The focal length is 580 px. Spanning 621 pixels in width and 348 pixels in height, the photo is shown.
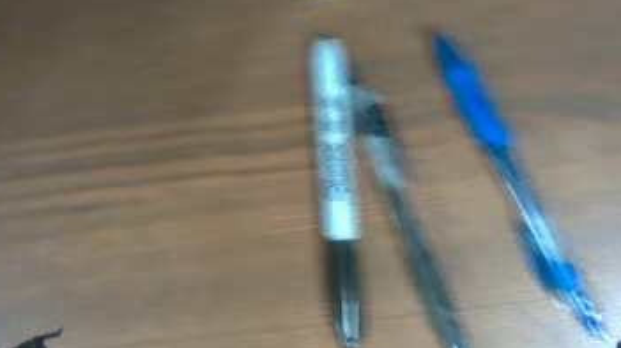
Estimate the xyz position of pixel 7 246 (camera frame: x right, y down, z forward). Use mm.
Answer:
(-146, 35, 286)

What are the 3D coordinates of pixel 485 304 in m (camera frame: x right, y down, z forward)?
(0.077, 0.058, 0.250)

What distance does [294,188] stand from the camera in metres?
0.261

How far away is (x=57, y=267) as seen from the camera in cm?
28.2

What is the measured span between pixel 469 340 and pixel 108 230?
17.4cm

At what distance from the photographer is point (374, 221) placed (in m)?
0.256

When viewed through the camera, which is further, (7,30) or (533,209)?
(7,30)

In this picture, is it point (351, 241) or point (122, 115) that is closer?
point (351, 241)

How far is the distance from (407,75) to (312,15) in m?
0.051

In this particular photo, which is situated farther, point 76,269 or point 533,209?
point 76,269

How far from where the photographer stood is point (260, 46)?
0.855ft

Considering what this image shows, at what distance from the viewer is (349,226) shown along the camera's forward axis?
0.811ft

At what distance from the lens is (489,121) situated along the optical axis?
23.5 cm

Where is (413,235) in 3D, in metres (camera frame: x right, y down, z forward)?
(0.045, 0.027, 0.249)

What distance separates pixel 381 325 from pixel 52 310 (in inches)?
6.22

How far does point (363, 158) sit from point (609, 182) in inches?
4.18

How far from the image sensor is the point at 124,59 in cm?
27.1

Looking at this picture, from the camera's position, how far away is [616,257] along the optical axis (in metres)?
0.240

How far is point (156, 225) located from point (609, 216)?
203 millimetres

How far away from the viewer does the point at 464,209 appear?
9.82 inches

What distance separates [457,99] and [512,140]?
3.0 centimetres
